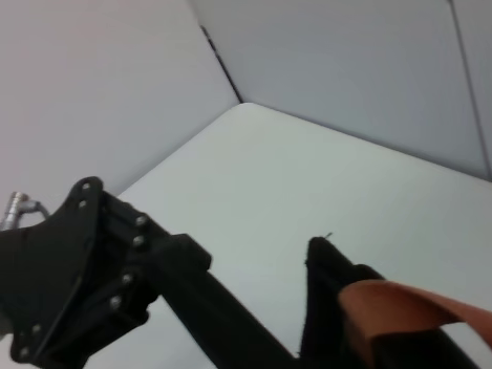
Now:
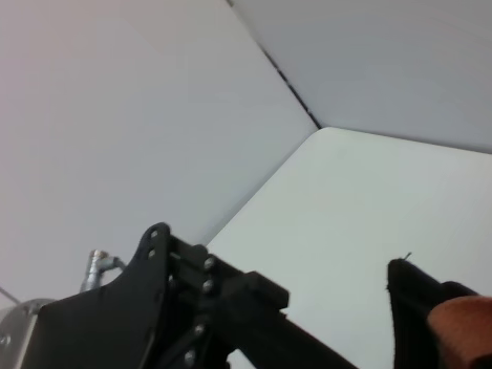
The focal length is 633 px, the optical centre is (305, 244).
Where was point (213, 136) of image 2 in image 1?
[135, 93]
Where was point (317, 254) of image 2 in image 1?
[228, 222]
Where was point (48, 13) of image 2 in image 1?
out of view
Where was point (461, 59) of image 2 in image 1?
[385, 60]
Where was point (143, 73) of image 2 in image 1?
[71, 19]
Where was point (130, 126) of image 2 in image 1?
[51, 70]
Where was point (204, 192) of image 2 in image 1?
[119, 147]
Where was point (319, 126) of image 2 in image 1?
[241, 100]
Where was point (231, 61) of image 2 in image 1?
[162, 21]
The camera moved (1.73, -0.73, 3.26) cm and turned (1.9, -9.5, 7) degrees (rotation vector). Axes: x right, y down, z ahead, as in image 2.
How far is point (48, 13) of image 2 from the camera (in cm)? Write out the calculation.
In image 1: out of view, so can't triangulate
Estimated depth ≈ 62.9 cm
